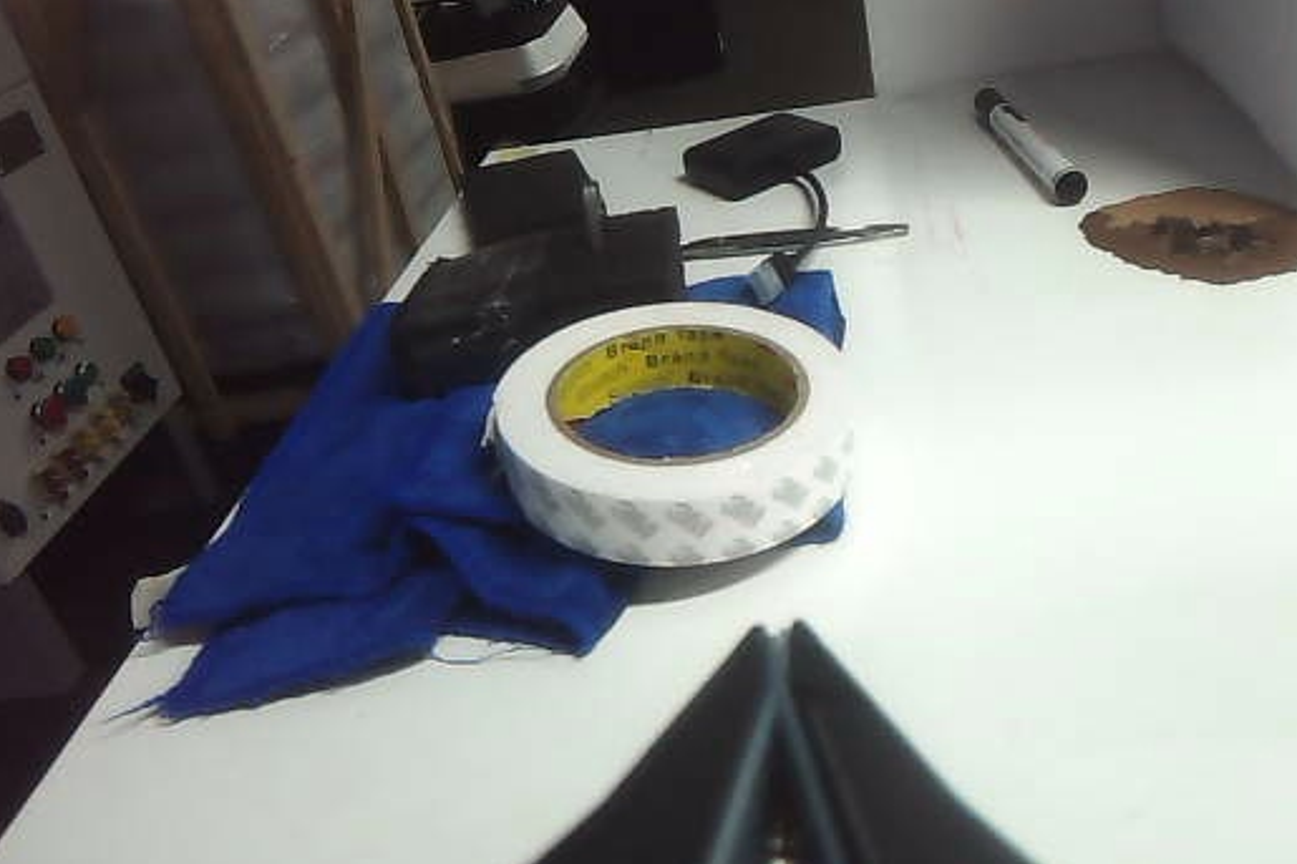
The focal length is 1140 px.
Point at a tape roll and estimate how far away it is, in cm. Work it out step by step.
Position in the image: (734, 502)
Edges: (502, 456), (844, 414)
Apparent size = √((844 − 502)² + (456 − 414)²) = 345 px
Physical size ≈ 10.0 cm
Depth = focal length × physical size ÷ apparent size = 1140 × 10.0 ÷ 345 = 33.0 cm
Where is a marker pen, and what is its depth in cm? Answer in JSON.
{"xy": [1041, 159], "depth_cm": 54.0}
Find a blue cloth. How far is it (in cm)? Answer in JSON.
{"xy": [381, 540], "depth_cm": 34.5}
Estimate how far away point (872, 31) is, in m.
0.687
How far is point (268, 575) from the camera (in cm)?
34.7
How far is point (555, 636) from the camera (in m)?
0.323
